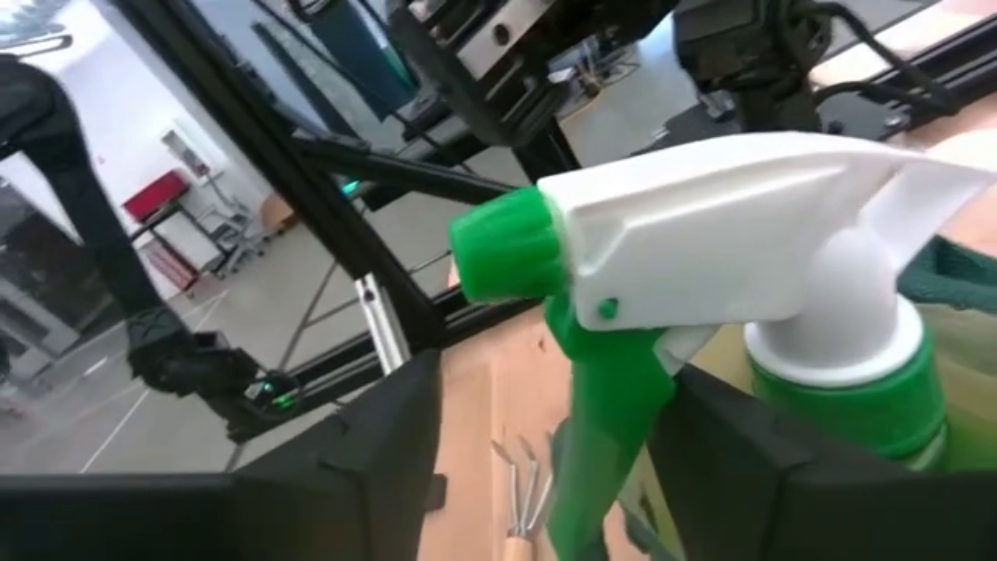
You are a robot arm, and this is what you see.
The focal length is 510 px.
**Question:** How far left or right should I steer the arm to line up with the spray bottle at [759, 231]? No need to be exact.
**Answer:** From here, 3 cm right.

